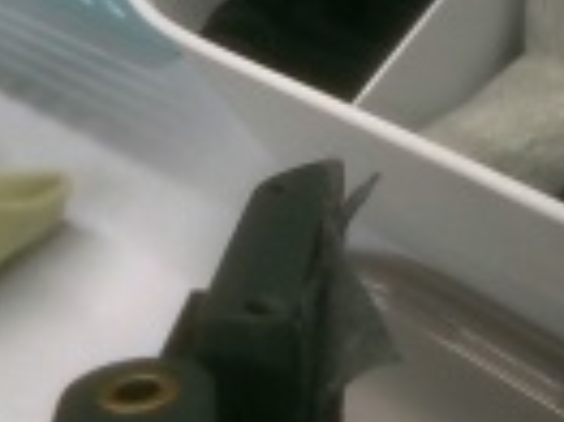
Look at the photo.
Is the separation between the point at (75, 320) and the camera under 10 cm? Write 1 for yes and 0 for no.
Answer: 0
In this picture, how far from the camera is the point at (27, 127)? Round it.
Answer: I'd say 29 cm.
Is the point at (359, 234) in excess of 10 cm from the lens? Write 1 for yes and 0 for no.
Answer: 1
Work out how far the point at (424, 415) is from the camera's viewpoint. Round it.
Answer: About 19 cm from the camera.
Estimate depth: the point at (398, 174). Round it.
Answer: Close to 15 cm.
